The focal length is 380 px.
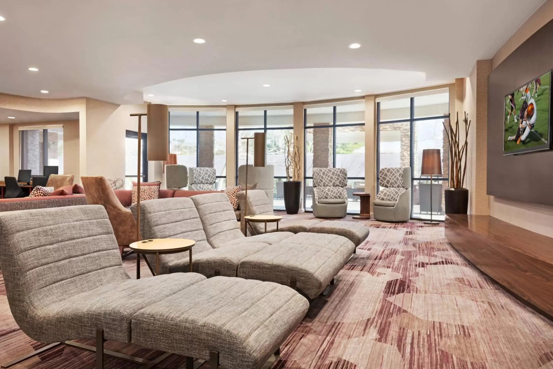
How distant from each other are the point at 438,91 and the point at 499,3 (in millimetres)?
4769

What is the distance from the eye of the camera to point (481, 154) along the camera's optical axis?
20.1 ft

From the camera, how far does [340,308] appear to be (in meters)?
2.94

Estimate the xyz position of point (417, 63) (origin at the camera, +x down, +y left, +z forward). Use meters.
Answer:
(-2.00, -2.34, 6.35)

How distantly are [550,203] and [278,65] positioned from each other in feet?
14.3

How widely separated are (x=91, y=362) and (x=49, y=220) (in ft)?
2.65

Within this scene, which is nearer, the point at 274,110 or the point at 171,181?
the point at 171,181

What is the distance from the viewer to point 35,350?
2.22m

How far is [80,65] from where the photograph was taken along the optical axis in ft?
21.6

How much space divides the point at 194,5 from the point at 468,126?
5136 mm

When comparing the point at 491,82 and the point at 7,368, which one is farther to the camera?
the point at 491,82

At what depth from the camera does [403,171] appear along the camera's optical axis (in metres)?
8.60

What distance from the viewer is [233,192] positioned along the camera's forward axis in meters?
5.73

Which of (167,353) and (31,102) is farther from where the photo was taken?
(31,102)

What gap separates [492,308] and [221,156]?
965 cm

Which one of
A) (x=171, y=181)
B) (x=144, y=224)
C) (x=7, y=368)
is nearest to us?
(x=7, y=368)

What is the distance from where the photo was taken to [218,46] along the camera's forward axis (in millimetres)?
5563

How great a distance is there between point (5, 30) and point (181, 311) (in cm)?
529

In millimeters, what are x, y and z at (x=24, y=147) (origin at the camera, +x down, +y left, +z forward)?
(-1194, 8034, 12141)

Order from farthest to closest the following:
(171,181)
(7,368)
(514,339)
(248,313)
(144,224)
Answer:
(171,181)
(144,224)
(514,339)
(7,368)
(248,313)

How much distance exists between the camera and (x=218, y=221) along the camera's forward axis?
3.75 metres

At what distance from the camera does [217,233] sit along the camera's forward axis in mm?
3640

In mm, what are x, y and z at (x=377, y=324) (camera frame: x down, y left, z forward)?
(958, -689, 2623)
